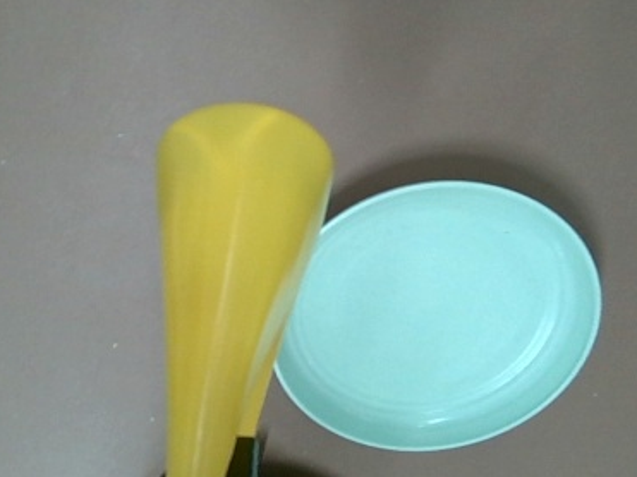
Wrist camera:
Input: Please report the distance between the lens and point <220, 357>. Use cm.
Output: around 12.1 cm
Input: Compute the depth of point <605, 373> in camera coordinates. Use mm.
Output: around 463 mm
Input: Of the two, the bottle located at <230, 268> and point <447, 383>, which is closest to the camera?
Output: the bottle located at <230, 268>
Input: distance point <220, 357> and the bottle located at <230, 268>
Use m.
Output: around 0.018 m
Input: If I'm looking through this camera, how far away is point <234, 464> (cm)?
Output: around 14.2 cm
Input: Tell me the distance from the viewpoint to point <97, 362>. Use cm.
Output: around 44.2 cm
